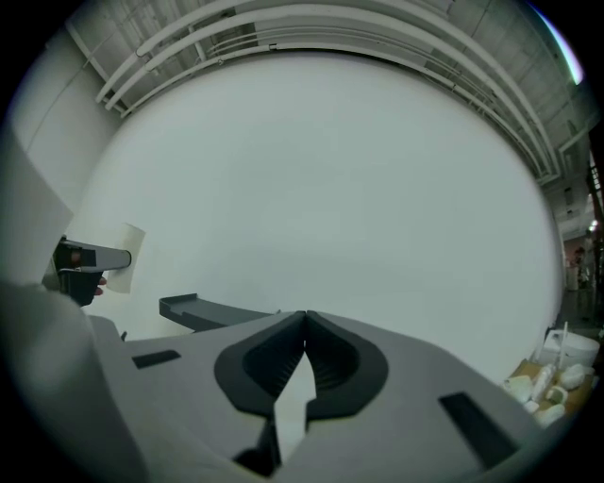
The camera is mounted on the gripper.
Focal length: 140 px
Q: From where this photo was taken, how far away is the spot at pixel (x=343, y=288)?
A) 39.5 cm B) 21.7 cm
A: B
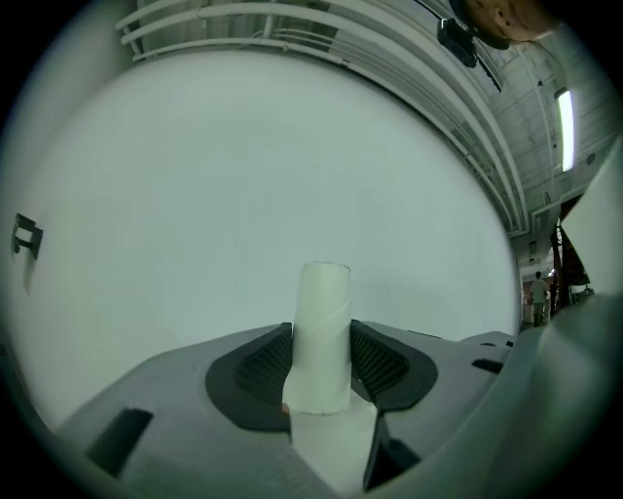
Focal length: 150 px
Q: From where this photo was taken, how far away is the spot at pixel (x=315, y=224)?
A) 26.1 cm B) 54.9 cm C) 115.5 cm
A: A
